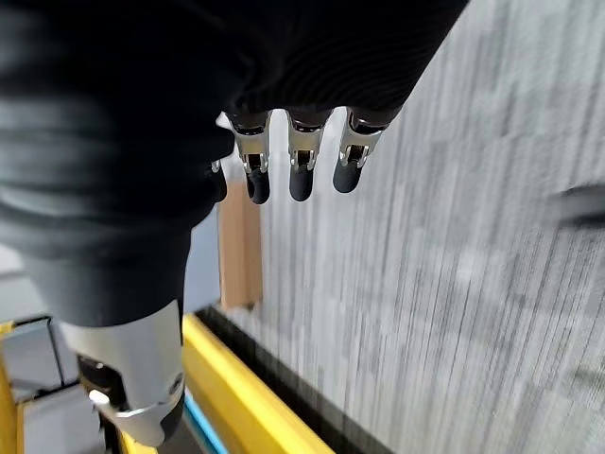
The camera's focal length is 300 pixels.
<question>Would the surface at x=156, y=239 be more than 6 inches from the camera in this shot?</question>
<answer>no</answer>
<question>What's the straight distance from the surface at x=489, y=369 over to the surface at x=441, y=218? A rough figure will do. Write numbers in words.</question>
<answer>ten inches</answer>
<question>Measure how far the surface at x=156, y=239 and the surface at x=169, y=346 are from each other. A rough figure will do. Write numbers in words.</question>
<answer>one inch</answer>
